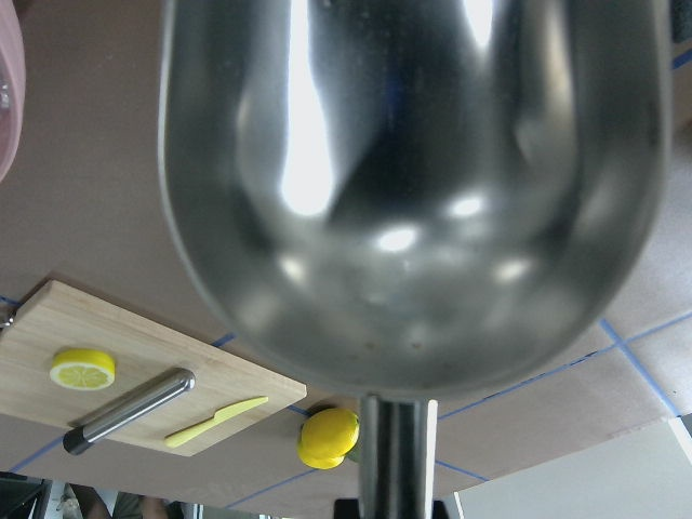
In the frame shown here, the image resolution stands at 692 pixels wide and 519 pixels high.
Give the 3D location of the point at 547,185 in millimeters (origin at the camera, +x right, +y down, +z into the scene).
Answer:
(50, -18, 125)

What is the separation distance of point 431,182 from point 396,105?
0.020 meters

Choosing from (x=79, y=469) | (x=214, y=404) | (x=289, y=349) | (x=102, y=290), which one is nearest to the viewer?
(x=289, y=349)

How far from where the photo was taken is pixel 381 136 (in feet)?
0.390

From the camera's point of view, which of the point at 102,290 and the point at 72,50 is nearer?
the point at 72,50

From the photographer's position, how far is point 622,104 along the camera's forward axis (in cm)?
13.2

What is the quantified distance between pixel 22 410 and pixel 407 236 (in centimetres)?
62.2

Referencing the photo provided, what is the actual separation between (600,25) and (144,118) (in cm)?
28.8

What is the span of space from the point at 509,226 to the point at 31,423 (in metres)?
0.703

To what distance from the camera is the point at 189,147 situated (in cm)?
12.2

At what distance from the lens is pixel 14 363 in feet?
1.634

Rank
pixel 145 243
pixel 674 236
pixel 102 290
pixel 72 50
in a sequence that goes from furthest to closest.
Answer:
1. pixel 674 236
2. pixel 102 290
3. pixel 145 243
4. pixel 72 50

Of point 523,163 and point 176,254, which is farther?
point 176,254

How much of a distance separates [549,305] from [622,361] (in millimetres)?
690

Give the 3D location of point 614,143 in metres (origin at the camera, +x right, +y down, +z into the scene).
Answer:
(0.070, -0.030, 0.131)

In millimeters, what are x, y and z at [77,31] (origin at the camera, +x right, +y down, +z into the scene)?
(-155, -130, 287)

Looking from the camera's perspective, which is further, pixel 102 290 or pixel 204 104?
pixel 102 290

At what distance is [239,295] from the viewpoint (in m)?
0.116

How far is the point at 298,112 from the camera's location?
0.121 metres

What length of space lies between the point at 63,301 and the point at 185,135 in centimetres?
38.4

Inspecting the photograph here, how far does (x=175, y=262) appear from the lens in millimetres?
441

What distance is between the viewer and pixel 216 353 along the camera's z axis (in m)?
0.548

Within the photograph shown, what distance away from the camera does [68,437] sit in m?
0.596
